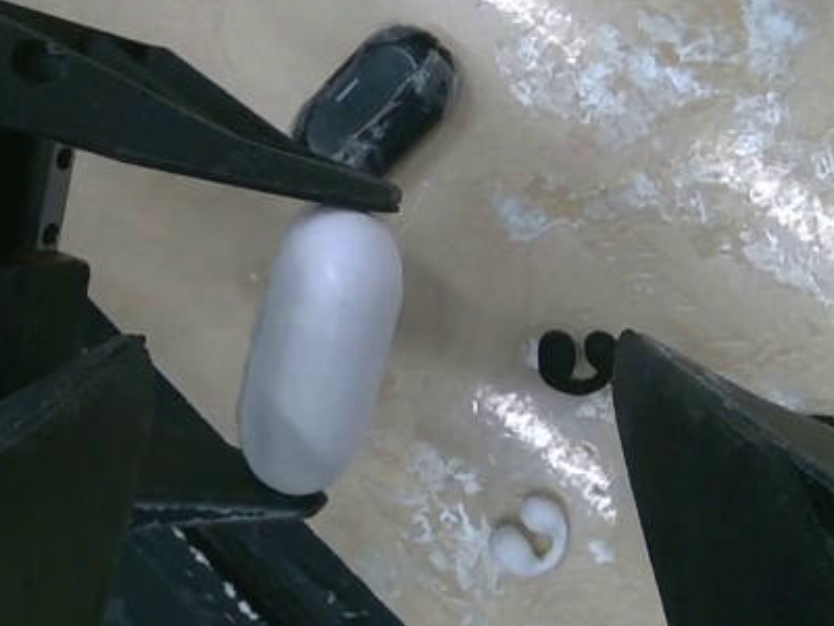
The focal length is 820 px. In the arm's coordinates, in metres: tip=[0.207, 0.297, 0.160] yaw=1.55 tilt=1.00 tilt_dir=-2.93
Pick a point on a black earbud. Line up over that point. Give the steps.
Black earbud: at (559, 364)
Where the gripper would land: (523, 335)
Error right in the image ~ 0.013 m
Error up in the image ~ -0.010 m
Image right, in the arm's axes = (cos(yaw), sin(yaw)) = (cos(1.55), sin(1.55)) = (0.021, 1.000)
Image up, in the arm's axes = (-sin(yaw), cos(yaw)) = (-1.000, 0.021)
Move = error right * image right + error up * image up = 0.013 * (0.021, 1.000) + (-0.010) * (-1.000, 0.021) = (0.010, 0.013) m
Target = tip + move = (0.207, 0.297) + (0.010, 0.013) = (0.217, 0.310) m
Distance to move = sqrt(0.010**2 + 0.013**2) = 0.016 m
Lined up already (within 0.02 m)? 0.016 < 0.02, so yes
